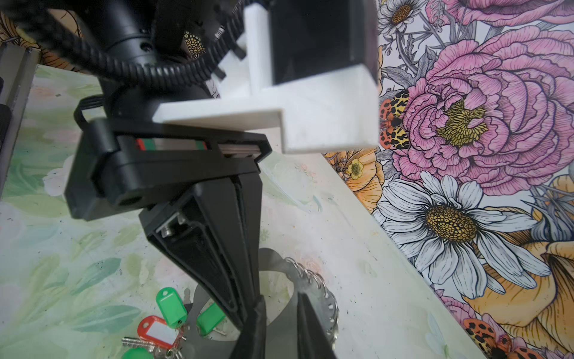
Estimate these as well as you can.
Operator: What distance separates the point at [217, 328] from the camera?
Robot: Close to 248 mm.
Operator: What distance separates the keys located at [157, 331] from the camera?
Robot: Close to 216 mm.
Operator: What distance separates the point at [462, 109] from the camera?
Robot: Close to 479 mm.
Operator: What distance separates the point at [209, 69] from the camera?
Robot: Close to 94 mm.
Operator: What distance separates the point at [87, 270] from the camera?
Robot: Close to 228 mm.
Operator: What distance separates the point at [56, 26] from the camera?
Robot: Close to 72 mm.
